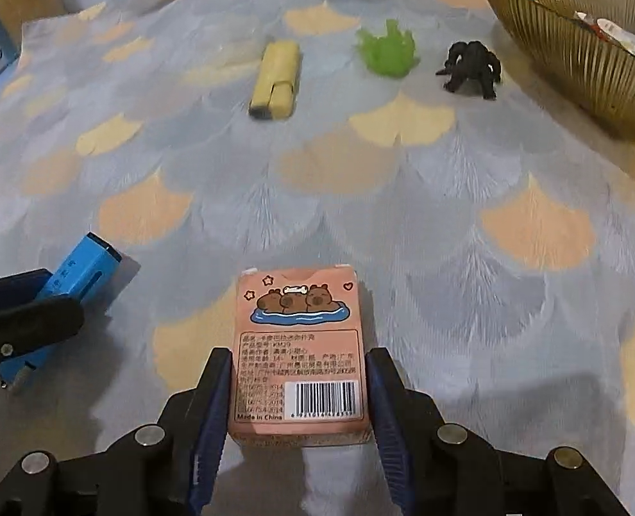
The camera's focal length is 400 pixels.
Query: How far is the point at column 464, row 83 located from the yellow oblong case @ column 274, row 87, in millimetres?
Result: 114
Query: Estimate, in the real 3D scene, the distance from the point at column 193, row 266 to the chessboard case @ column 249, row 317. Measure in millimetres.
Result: Not found
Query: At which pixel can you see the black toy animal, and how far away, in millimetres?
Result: column 472, row 68, 194 millimeters
